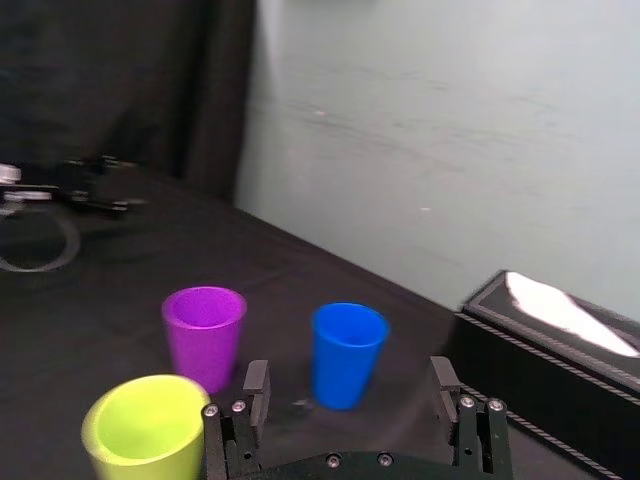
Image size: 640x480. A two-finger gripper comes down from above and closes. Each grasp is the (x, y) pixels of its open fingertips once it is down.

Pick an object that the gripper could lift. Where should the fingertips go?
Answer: [[299, 339], [391, 360]]

